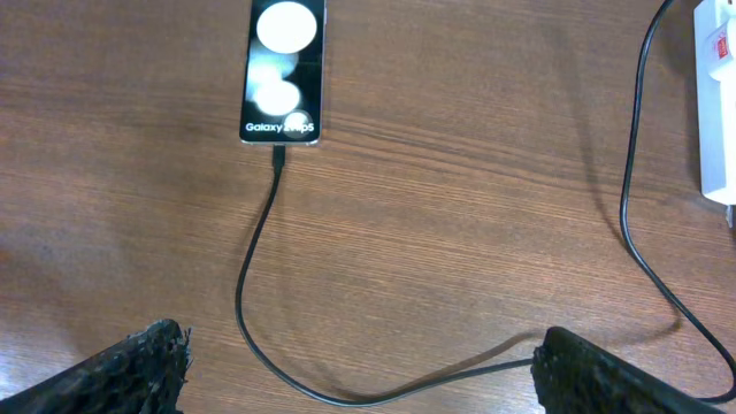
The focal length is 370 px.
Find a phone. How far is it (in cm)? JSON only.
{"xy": [282, 90], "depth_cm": 33.9}
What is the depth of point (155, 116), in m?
0.338
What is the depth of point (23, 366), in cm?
28.3
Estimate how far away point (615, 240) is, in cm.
31.6
